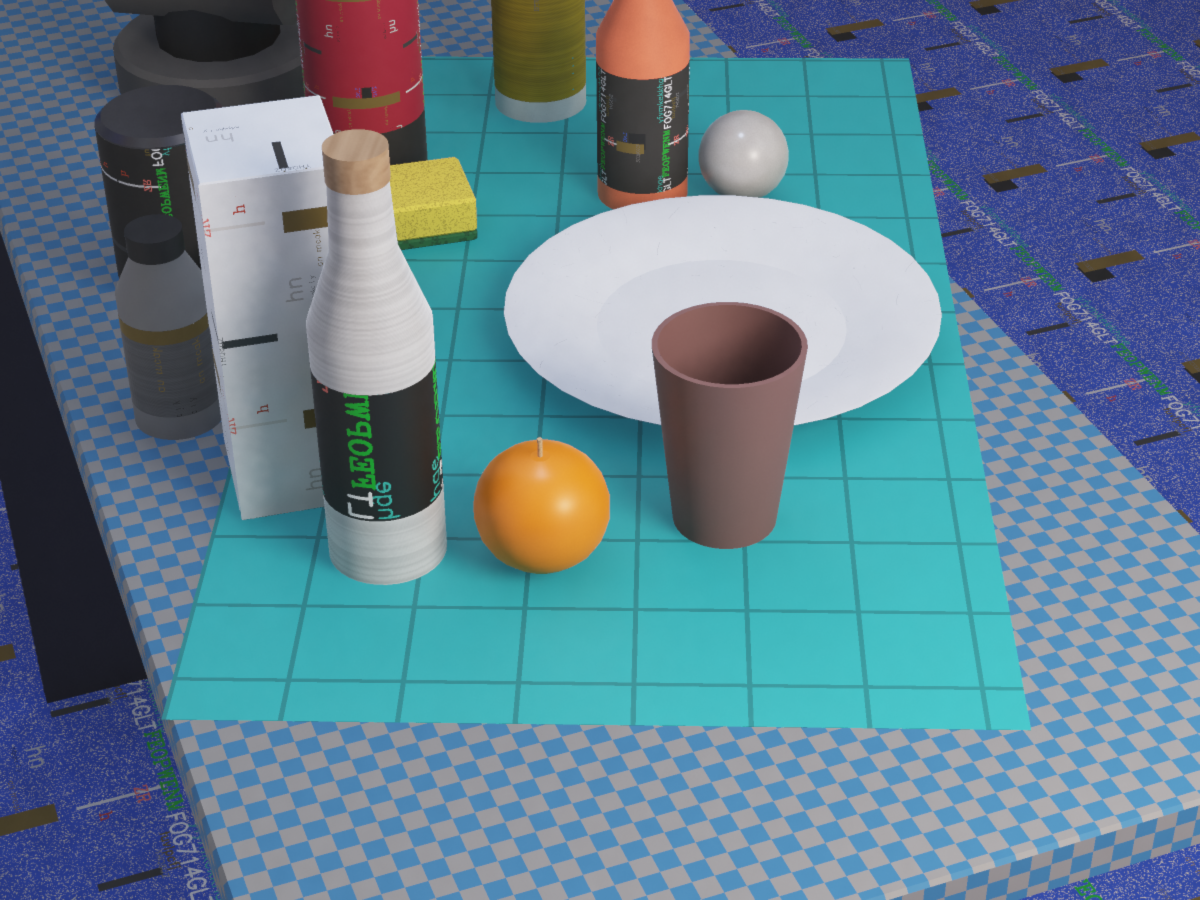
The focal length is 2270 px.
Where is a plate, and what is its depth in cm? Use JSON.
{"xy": [721, 253], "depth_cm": 137.4}
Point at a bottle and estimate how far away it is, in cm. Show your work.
Position in the image: (166, 332)
Edges: (148, 215), (180, 439)
Apparent size = √((180 - 148)² + (439 - 215)²) = 226 px
True size ≈ 12.5 cm
Distance = focal length · true size / apparent size = 2270 · 12.5 / 226 = 125.6 cm
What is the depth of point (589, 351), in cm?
128.5
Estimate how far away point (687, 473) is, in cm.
112.6
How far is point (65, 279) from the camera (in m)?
1.368
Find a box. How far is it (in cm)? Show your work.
Position in the image: (262, 287)
Edges: (254, 104), (307, 509)
Apparent size = √((307 - 254)² + (509 - 104)²) = 408 px
True size ≈ 21.1 cm
Distance = focal length · true size / apparent size = 2270 · 21.1 / 408 = 117.4 cm
